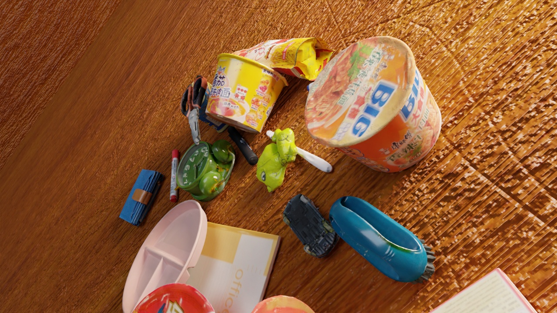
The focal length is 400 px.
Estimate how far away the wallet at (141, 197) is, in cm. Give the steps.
Edge pixels: (154, 170), (129, 223)
Real span across the line of sight ~ 13.8 cm
Span in pixels = sqrt((154 - 129)**2 + (223 - 170)**2) = 59 px
Depth = focal length * real span / span in pixels = 400 * 13.8 / 59 = 93.6 cm
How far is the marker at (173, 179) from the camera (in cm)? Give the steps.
Edge pixels: (175, 149), (173, 202)
Real span across the line of sight ~ 12.0 cm
Span in pixels = sqrt((175 - 173)**2 + (202 - 149)**2) = 53 px
Depth = focal length * real span / span in pixels = 400 * 12.0 / 53 = 90.6 cm
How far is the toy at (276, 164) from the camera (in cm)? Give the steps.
Edge pixels: (288, 128), (268, 192)
Real span across the line of sight ~ 11.0 cm
Span in pixels = sqrt((288 - 268)**2 + (192 - 128)**2) = 67 px
Depth = focal length * real span / span in pixels = 400 * 11.0 / 67 = 65.7 cm
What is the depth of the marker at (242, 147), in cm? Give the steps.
Edge pixels: (228, 127), (256, 164)
Real span across the line of sight ~ 8.9 cm
Span in pixels = sqrt((256 - 228)**2 + (164 - 127)**2) = 46 px
Depth = focal length * real span / span in pixels = 400 * 8.9 / 46 = 77.4 cm
